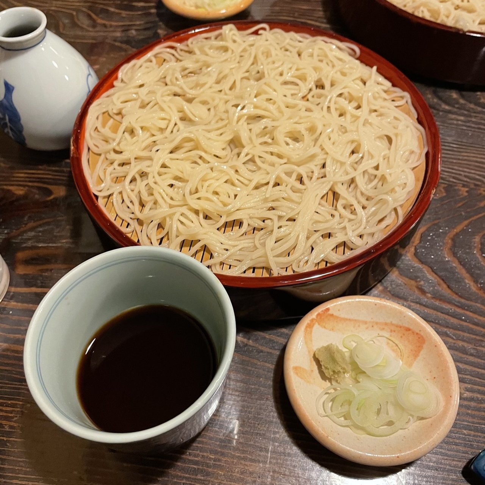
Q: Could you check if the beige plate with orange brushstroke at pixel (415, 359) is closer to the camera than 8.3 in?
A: no
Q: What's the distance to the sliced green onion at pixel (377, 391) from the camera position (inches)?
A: approximately 11.2 in
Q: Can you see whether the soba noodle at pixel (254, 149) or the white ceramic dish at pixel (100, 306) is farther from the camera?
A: the soba noodle
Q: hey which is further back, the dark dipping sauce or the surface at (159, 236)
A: the surface at (159, 236)
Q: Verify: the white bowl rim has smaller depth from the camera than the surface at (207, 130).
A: yes
